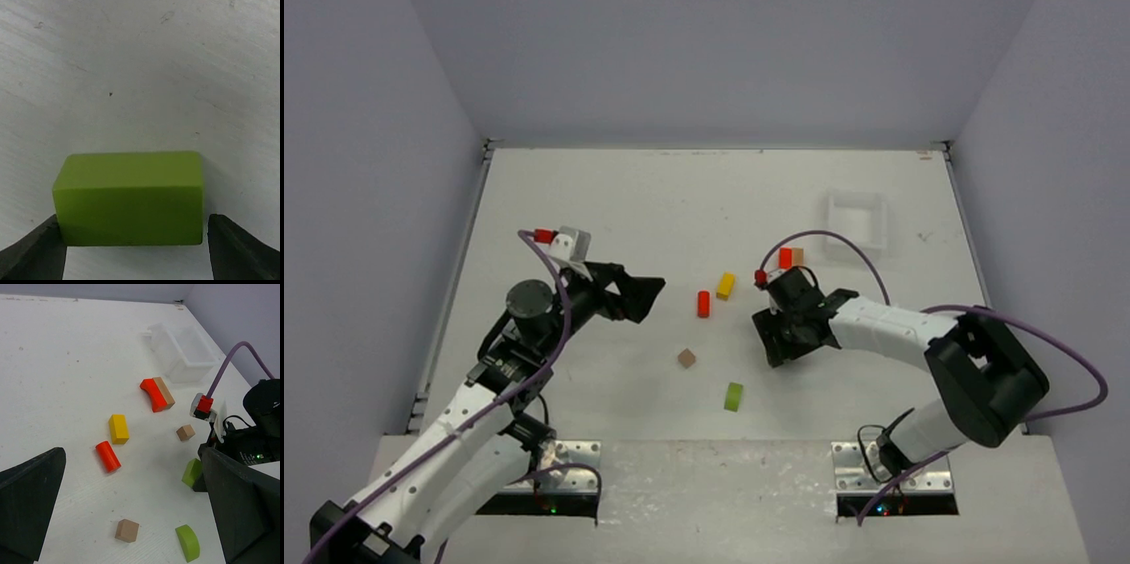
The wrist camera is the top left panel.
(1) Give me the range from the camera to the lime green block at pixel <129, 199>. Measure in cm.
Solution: 12.6
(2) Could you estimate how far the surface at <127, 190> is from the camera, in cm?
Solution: 12.4
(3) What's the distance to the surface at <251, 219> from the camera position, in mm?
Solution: 150
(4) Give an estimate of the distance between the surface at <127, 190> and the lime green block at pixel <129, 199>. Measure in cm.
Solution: 0.3
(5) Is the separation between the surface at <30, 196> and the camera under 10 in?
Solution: Yep
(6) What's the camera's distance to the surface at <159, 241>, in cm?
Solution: 13.3
